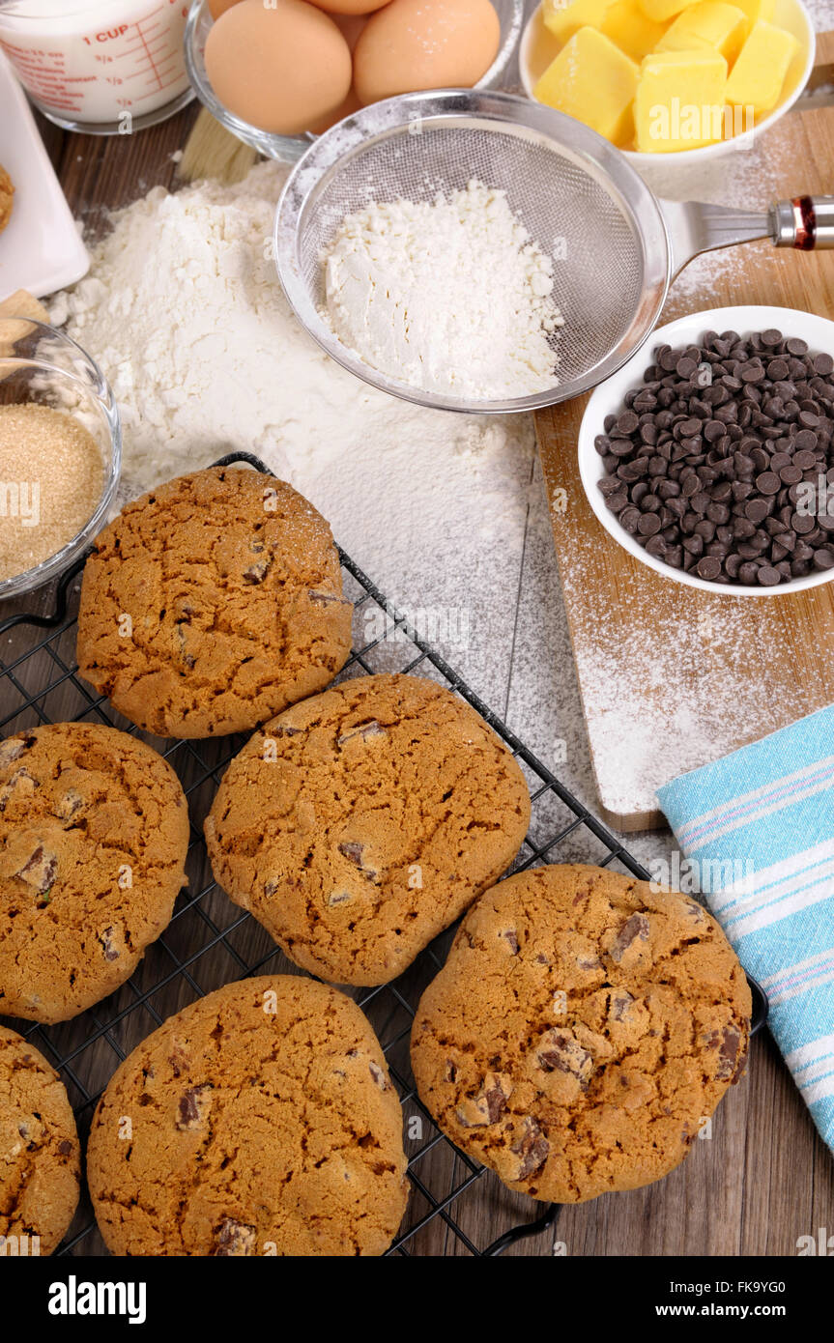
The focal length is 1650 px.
Tell me how wide the chocolate chip cookie at <581, 1032> is. Give it in m. 0.080 m
I need the width of the cube of butter at <592, 85>. Give it in m. 0.025 m
How wide does the hand have to open to take the sieve mesh screen in m? 0.093 m
I'm trying to figure out if the cube of butter at <592, 85> or the chocolate chip cookie at <581, 1032> is closer to the camera. Which? the chocolate chip cookie
